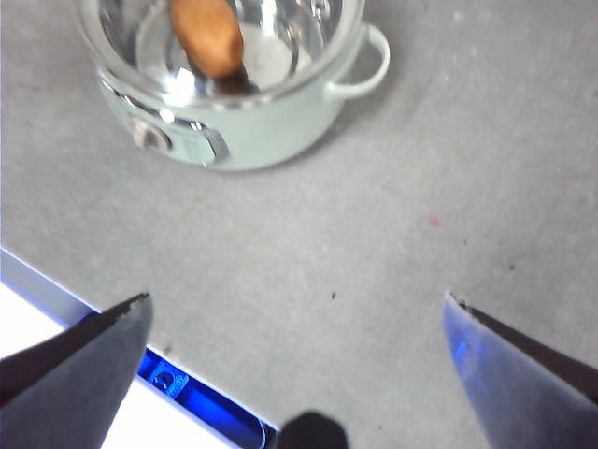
real distance the pot @ (234, 104) to the spot at (330, 385): 264 millimeters
sensor-to-pot @ (234, 104) distance: 320 millimeters
the spot at (294, 220) distance to camera: 437 millimeters
the spot at (223, 263) depth value: 421 millimeters
camera-nearest of the spot at (534, 362) and the spot at (330, 385): the spot at (534, 362)
est. distance the spot at (351, 323) to the spot at (223, 263): 140 millimeters
